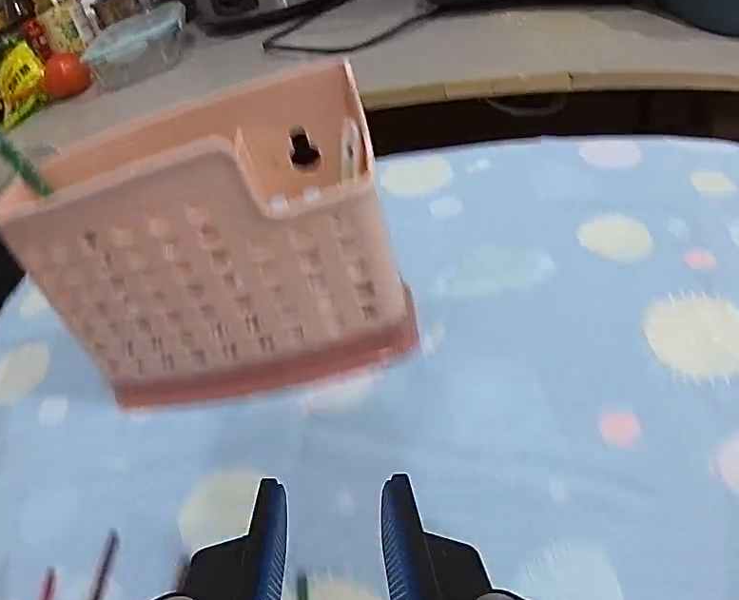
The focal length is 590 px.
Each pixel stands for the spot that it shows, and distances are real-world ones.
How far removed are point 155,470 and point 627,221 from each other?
0.33 m

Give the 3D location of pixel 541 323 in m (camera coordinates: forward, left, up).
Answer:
(0.309, -0.093, -0.012)

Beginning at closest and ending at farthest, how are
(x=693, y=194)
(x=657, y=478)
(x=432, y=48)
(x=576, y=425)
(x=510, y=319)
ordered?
(x=657, y=478) < (x=576, y=425) < (x=510, y=319) < (x=693, y=194) < (x=432, y=48)

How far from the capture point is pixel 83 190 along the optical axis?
22.9cm

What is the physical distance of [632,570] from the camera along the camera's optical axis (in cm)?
20.0

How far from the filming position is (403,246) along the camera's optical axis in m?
0.39

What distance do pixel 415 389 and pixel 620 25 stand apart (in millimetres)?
518

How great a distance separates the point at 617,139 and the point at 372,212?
28.1 centimetres

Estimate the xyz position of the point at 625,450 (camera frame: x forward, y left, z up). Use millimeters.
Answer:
(241, -116, -65)

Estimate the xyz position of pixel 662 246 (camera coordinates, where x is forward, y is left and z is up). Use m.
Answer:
(0.335, -0.182, 0.036)

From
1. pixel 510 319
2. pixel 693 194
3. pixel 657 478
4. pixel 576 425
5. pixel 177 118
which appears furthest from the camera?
pixel 693 194

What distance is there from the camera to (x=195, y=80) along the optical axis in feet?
2.19

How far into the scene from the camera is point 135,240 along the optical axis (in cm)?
25.0

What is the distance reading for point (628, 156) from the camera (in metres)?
0.41

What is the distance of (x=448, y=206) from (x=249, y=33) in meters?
0.53

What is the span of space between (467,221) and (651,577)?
0.26 m

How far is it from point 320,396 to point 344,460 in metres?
0.04

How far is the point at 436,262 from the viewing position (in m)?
0.37

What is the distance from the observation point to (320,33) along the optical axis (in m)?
0.69

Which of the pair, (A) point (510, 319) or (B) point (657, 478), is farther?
(A) point (510, 319)

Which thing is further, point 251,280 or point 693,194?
point 693,194

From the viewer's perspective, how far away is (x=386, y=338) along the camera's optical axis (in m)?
0.31
